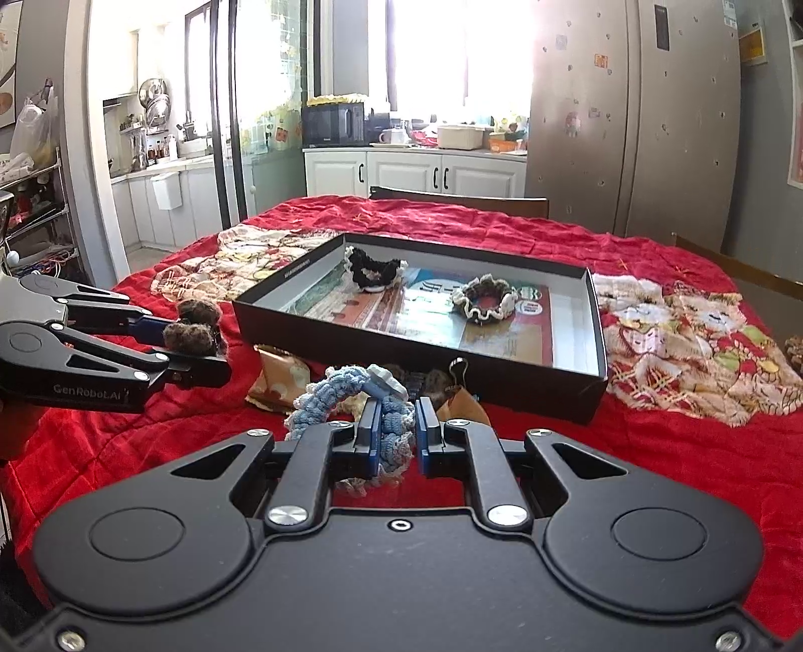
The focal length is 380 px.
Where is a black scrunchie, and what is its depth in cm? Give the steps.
Location: (386, 272)
Edges: (351, 265), (395, 278)
Apparent size = √((395 − 351)² + (278 − 265)²) = 46 px
Physical size ≈ 5.0 cm
Distance from the camera = focal length × physical size ÷ apparent size = 380 × 5.0 ÷ 46 = 41.3 cm
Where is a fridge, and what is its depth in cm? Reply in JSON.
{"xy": [634, 112], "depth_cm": 105.5}
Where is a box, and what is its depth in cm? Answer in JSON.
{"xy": [316, 304], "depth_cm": 38.6}
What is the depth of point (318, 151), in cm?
208.2
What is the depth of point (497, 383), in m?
0.252
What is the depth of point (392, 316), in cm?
36.5
